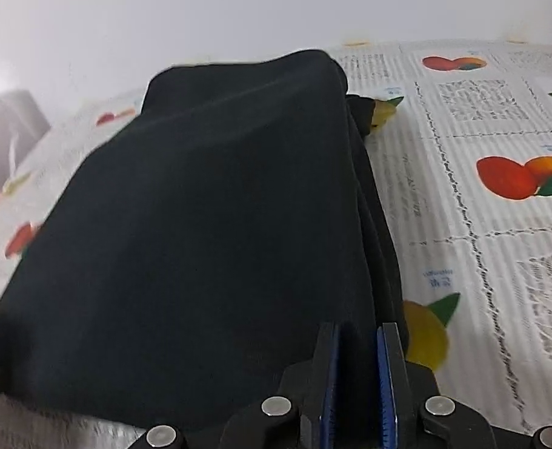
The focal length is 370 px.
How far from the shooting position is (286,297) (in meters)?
0.149

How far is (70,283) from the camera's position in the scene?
190mm

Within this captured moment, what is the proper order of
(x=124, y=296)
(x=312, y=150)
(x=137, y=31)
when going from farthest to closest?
1. (x=137, y=31)
2. (x=312, y=150)
3. (x=124, y=296)

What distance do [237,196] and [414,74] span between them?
1.015 ft

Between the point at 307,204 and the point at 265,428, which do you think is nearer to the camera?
the point at 265,428

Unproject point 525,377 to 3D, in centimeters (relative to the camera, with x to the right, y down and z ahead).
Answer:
(11.5, 7.4, 13.8)

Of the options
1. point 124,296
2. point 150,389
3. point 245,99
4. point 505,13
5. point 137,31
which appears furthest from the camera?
point 137,31

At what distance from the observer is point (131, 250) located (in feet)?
0.614

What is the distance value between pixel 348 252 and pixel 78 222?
182 mm

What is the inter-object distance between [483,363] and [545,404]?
38mm

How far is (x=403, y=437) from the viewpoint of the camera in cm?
6.7

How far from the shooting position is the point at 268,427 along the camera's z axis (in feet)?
0.232

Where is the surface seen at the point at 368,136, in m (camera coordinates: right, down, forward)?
(0.078, -0.077, 0.312)

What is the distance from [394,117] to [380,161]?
7.3cm

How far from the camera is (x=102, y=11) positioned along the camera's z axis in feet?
1.609

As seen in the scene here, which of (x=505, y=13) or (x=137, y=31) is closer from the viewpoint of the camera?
(x=505, y=13)

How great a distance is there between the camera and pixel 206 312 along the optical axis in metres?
0.155

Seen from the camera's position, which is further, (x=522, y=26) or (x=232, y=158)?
(x=522, y=26)

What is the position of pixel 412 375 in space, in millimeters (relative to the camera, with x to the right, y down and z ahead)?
(34, 39, 86)

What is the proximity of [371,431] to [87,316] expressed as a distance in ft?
0.471

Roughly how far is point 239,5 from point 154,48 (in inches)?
6.02

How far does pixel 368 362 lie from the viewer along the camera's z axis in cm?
11.6

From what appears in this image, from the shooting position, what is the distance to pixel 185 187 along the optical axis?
0.663 feet
